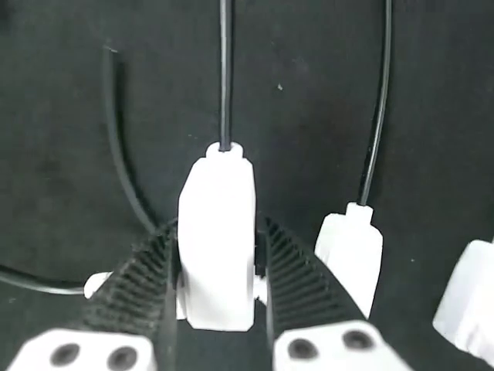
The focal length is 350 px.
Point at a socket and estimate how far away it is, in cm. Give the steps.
Pixel: (217, 209)
Edge pixels: (177, 237), (254, 237)
Span in pixels = 254 − 177 = 77 px
Real span ≈ 2.4 cm
Depth = focal length × real span ÷ span in pixels = 350 × 2.4 ÷ 77 = 10.9 cm
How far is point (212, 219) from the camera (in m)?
0.105
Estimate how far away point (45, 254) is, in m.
0.171
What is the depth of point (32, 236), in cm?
17.0
